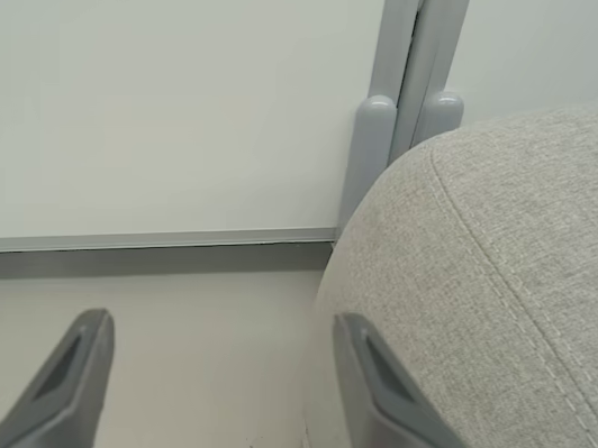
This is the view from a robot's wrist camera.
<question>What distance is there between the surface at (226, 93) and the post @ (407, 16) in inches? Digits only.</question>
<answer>6.9</answer>
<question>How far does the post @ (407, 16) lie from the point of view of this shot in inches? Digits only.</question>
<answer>21.2</answer>
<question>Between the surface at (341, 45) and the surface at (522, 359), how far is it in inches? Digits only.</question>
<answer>15.8</answer>
